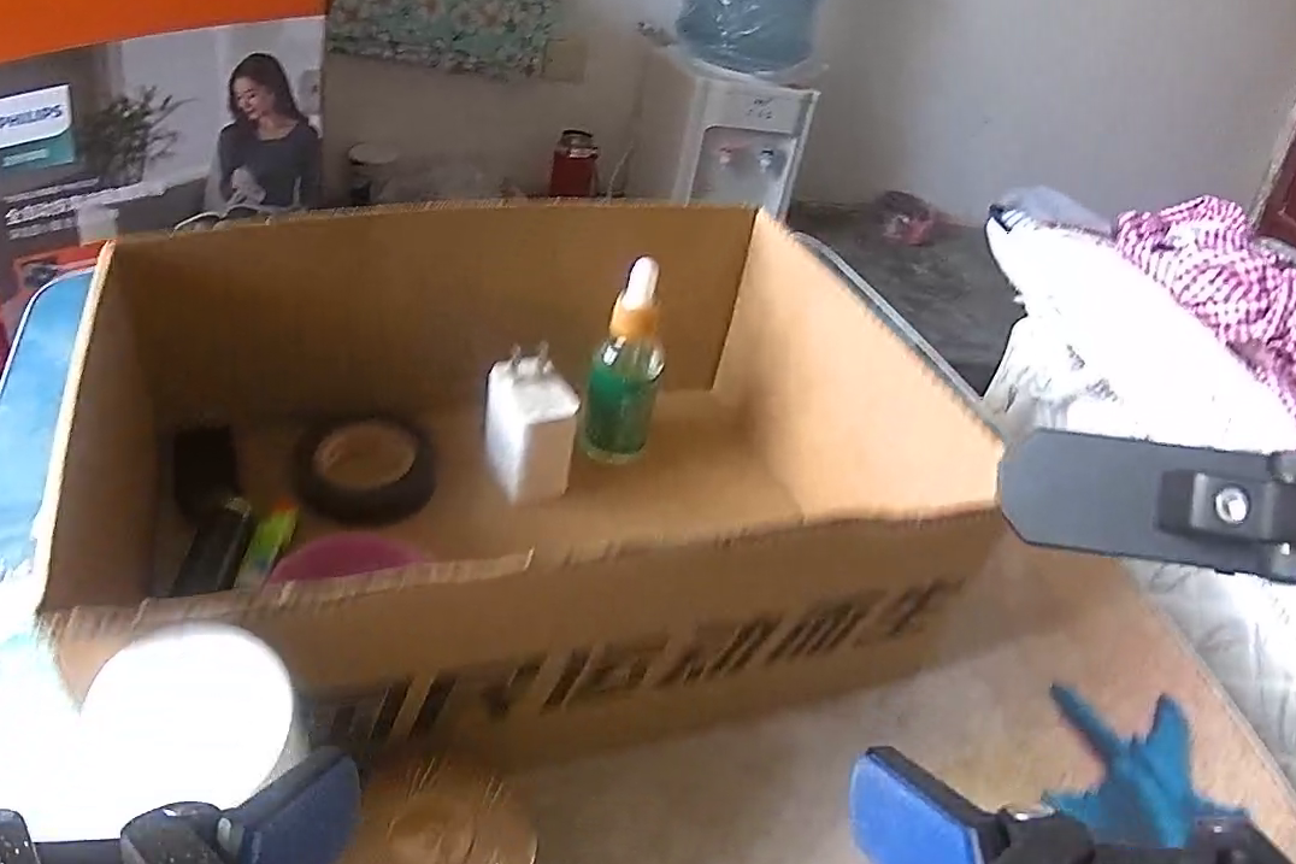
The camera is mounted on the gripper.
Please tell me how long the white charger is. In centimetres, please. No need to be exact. 7 cm
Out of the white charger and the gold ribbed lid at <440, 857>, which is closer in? The gold ribbed lid
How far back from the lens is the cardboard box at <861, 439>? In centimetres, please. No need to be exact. 38 cm
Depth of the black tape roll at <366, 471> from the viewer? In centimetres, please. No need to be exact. 40 cm
